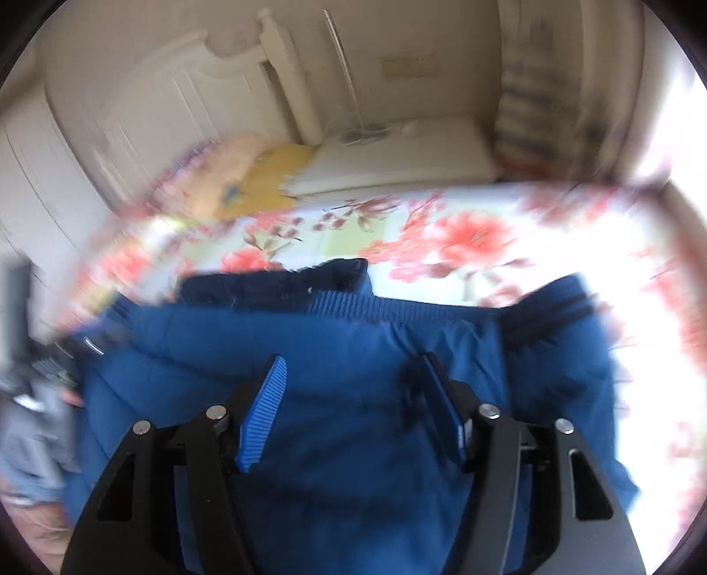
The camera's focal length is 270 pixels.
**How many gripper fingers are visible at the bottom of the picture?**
Two gripper fingers

**Now find how far the bedspread seen at [464, 239] is from the surface at [440, 459].**
0.198 m

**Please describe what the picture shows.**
A gripper is positioned at a dark blue garment in front of a bed with a floral cover, in a room with pale walls and a curtain.

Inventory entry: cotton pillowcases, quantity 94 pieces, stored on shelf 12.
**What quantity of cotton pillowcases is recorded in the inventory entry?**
94 pieces

**The bedspread seen at [464, 239] nearer to the lens than the surface at [440, 459]?**
no

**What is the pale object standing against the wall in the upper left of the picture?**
It is the headboard of a bed.

